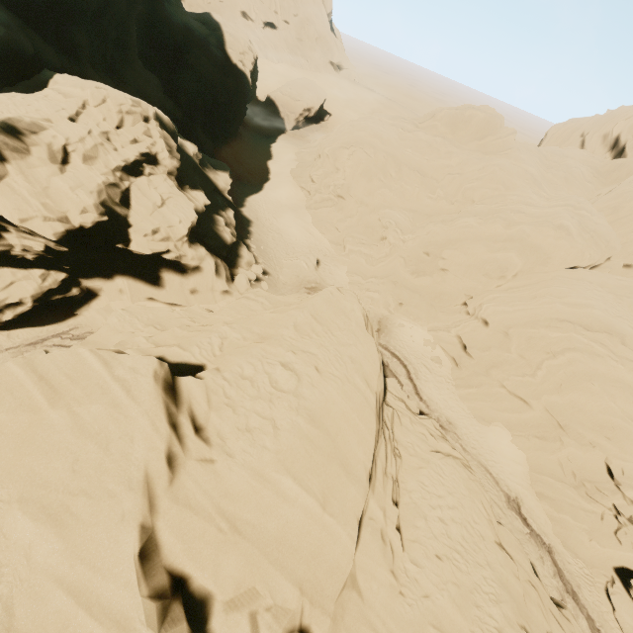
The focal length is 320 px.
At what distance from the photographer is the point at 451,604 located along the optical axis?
1009 centimetres

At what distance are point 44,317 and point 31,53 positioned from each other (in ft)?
57.0

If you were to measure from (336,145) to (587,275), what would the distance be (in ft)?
86.3

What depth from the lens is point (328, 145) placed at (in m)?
35.4

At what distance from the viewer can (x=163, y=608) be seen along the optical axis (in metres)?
5.47

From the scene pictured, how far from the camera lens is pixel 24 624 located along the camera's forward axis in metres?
5.08

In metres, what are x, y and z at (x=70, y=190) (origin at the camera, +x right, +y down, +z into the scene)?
(-12.04, -6.18, 15.50)

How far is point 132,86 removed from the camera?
3012 cm

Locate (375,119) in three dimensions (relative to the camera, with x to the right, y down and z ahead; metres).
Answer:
(6.68, -22.39, 35.91)

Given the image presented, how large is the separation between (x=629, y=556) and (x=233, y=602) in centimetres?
2439

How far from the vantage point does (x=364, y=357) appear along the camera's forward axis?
11.1m

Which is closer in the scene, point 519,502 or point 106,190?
point 106,190

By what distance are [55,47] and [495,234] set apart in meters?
36.1

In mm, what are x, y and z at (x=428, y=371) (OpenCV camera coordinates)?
(9560, 4675, 26953)

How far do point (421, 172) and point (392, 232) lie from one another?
7.78m

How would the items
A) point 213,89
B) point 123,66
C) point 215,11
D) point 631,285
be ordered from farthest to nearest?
point 215,11 > point 213,89 > point 123,66 > point 631,285

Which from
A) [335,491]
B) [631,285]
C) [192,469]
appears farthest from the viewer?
[631,285]

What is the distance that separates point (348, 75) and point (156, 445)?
88.3m

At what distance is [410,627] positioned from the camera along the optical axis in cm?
925

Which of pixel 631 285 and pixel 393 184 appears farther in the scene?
pixel 393 184

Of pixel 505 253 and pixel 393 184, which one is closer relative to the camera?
pixel 505 253

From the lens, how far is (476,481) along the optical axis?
46.6 feet

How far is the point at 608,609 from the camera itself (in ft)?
57.8
